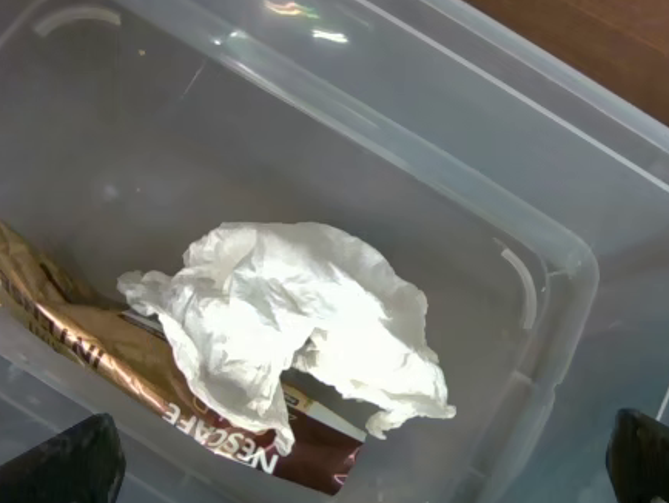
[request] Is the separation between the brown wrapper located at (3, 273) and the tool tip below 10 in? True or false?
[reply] True.
